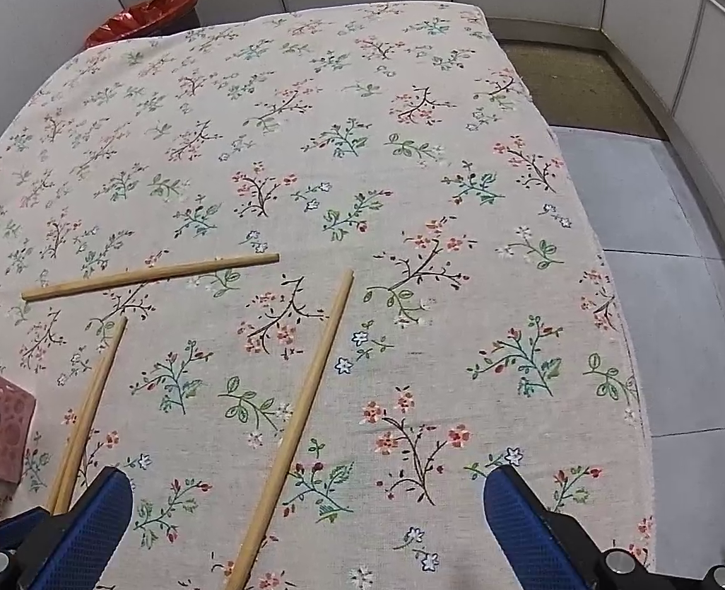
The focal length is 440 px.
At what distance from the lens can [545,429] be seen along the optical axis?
0.634ft

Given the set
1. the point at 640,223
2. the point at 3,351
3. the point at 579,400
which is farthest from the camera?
the point at 640,223

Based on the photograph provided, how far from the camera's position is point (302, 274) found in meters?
0.261

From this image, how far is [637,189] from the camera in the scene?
67.1 cm

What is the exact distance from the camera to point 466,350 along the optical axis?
221 millimetres

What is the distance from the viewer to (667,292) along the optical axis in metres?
0.563

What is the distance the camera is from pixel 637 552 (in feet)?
0.496

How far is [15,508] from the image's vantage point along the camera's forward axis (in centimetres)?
19.4

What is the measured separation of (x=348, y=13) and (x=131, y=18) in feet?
2.187

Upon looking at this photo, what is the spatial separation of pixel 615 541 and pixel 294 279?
0.229m

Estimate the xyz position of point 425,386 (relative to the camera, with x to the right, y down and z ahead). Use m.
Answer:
(0.032, 0.045, 0.213)

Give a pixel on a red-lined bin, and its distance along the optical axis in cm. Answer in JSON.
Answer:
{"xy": [145, 17], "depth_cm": 75.8}

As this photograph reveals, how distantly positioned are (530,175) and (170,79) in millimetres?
395

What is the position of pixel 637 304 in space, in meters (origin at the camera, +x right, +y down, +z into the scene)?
(0.413, 0.000, 0.560)

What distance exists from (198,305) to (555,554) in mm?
241

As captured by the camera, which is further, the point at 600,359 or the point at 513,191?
the point at 513,191

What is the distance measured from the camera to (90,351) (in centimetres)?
25.2

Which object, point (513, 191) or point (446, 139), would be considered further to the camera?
point (446, 139)
